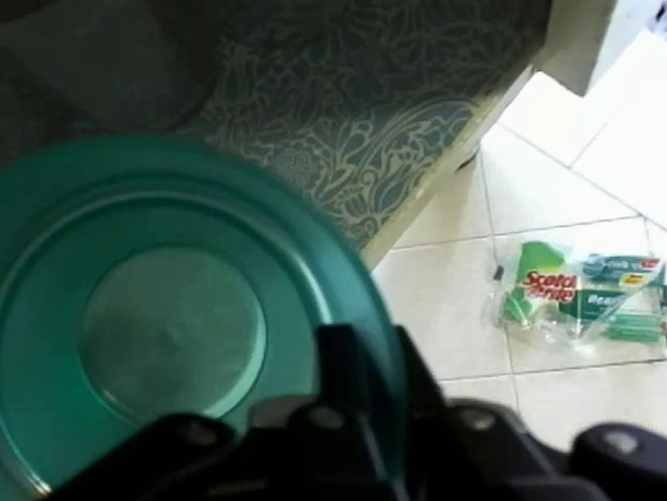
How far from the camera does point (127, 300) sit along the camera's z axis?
18.0cm

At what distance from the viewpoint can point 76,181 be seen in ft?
0.561

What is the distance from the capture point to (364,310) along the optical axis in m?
0.167

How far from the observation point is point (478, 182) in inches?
28.52

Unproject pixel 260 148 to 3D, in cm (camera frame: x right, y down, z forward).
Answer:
(-3.0, -4.2, 36.0)

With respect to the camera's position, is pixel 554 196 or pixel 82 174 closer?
pixel 82 174

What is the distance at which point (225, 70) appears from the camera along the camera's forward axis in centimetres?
37.1

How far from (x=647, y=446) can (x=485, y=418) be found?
21 millimetres

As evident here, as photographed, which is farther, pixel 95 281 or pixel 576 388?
pixel 576 388

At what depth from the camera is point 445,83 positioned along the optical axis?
35.7 cm

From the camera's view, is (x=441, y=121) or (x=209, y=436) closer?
(x=209, y=436)

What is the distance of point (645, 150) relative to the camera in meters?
0.714

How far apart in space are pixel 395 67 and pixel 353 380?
23.6 centimetres

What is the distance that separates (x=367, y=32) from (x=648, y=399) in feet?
1.366

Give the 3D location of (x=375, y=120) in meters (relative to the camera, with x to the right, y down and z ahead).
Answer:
(0.015, -0.051, 0.357)

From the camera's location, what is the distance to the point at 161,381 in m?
0.180

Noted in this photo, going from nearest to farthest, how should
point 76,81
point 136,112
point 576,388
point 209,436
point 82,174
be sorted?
point 209,436, point 82,174, point 76,81, point 136,112, point 576,388

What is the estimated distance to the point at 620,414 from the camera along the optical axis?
668 mm

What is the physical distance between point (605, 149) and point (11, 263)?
618 mm

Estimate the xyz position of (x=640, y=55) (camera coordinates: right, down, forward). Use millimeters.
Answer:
(233, -150, 732)

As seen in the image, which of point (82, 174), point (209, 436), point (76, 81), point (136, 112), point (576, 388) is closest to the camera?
point (209, 436)

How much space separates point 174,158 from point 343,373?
58 mm

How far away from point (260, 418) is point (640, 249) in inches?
23.81
